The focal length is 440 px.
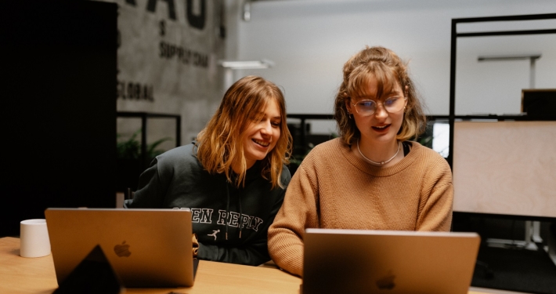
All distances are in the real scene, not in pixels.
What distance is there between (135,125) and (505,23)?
16.3 feet

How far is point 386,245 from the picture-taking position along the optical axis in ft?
2.95

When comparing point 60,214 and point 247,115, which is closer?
point 60,214

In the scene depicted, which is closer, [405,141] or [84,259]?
[84,259]

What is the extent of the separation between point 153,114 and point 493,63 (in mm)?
4763

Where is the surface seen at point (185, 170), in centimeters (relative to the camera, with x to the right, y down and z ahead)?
(-34, 9, 164)

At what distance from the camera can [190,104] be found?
20.2 feet

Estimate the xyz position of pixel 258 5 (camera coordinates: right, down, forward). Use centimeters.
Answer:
(-34, -239, 747)

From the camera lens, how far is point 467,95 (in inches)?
241

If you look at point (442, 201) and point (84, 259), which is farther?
point (442, 201)

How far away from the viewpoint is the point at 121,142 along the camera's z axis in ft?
13.9

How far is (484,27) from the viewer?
6.20 m

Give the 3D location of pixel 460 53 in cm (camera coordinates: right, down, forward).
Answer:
(254, -130, 615)

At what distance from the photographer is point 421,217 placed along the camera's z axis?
4.58ft

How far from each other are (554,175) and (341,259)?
2094mm

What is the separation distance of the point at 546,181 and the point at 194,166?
2.01 metres

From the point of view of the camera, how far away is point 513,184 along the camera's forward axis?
8.36ft

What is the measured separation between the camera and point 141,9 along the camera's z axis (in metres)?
4.92

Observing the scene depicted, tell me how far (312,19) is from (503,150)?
5035 millimetres

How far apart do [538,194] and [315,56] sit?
4.93 m

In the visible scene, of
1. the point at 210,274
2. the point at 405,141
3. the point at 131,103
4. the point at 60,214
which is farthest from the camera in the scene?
the point at 131,103

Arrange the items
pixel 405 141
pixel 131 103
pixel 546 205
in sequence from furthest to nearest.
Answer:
pixel 131 103, pixel 546 205, pixel 405 141

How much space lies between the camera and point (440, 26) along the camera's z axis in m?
6.44
